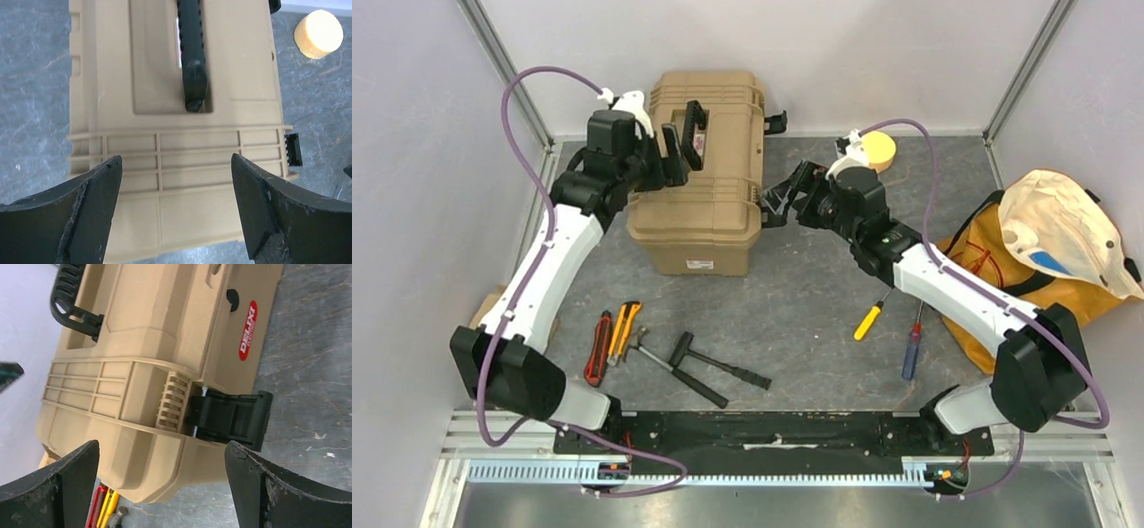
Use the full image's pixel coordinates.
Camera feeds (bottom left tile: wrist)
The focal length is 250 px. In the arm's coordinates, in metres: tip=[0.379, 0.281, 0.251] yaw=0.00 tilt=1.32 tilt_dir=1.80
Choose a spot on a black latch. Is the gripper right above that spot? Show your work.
Black latch: at (229, 417)
Where the gripper would land: (283, 477)
Error right in the picture ≈ 0.015 m (measured in the arm's xy plane; from this camera angle, the point appears left of the landing spot)
Error up in the picture ≈ 0.033 m
Picture right, in the arm's axes = (cos(yaw), sin(yaw)) = (cos(0.00), sin(0.00)) = (1.000, 0.000)
Picture up, in the arm's axes = (-sin(yaw), cos(yaw)) = (0.000, 1.000)
Move = error right · picture right + error up · picture up = 0.015 · (1.000, 0.000) + 0.033 · (0.000, 1.000) = (0.015, 0.033) m
Target = tip + move = (0.379, 0.281) + (0.015, 0.033) = (0.394, 0.314) m
Length of the move = √(0.015² + 0.033²) = 0.036 m
Lined up (within 0.02 m)? 0.036 ≥ 0.02, so no
